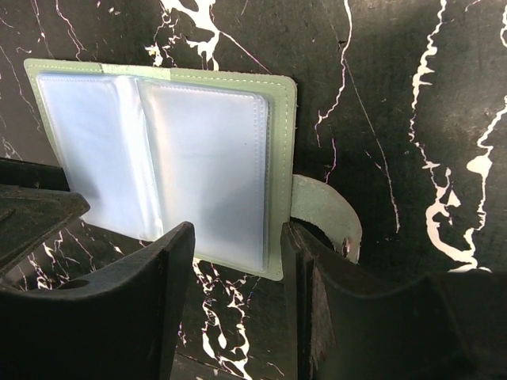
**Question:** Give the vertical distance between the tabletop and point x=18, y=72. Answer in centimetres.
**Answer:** 0.0

